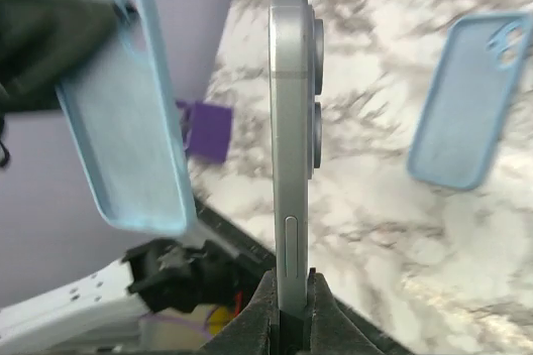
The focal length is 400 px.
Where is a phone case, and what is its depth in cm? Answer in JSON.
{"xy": [476, 75], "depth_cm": 34.7}
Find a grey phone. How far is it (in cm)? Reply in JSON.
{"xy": [295, 29], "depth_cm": 7.8}
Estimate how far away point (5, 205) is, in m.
0.617
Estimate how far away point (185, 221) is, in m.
0.256
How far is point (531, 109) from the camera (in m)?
0.315
